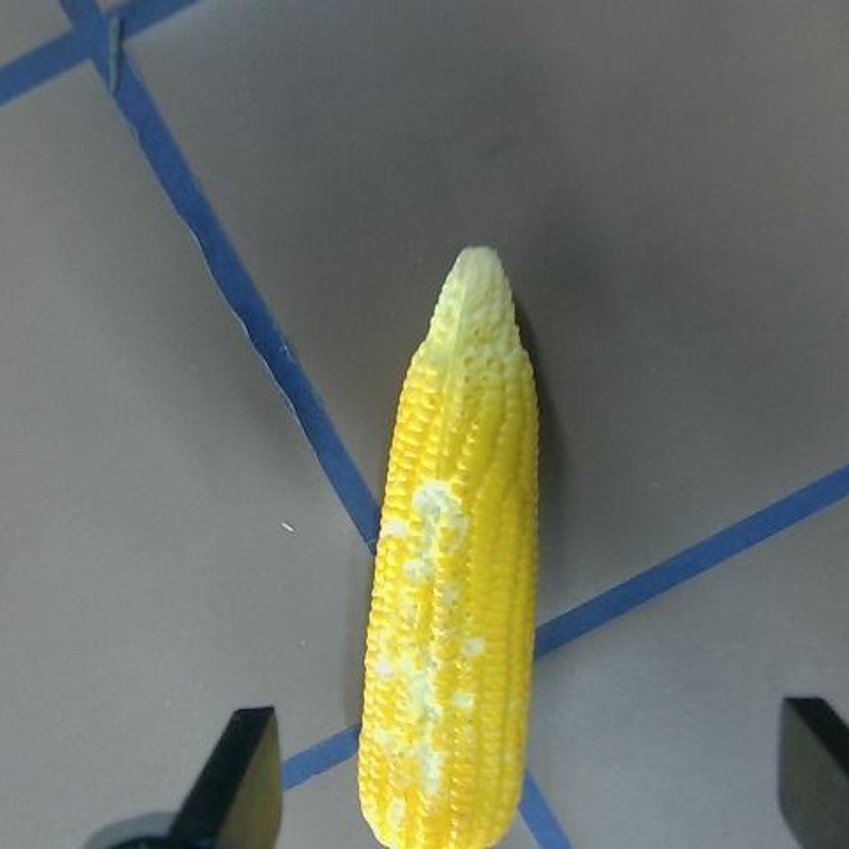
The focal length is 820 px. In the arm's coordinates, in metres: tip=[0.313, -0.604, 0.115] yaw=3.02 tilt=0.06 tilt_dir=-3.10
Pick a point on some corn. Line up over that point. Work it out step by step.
Corn: at (448, 662)
Spot straight below the gripper: (492, 611)
Gap right in the picture ≈ -0.013 m
Gap up in the picture ≈ -0.013 m
Picture right, in the arm's axes = (cos(yaw), sin(yaw)) = (cos(3.02), sin(3.02)) = (-0.993, 0.121)
Picture up, in the arm's axes = (-sin(yaw), cos(yaw)) = (-0.121, -0.993)
Move = gap right * picture right + gap up * picture up = -0.013 * (-0.993, 0.121) + (-0.013) * (-0.121, -0.993) = (0.014, 0.011) m
New position = tip + move = (0.313, -0.604) + (0.014, 0.011) = (0.327, -0.593) m
Length of the move = sqrt(0.014^2 + 0.011^2) = 0.018 m
Lined up before moving (within 0.02 m)? 0.018 < 0.02, so yes
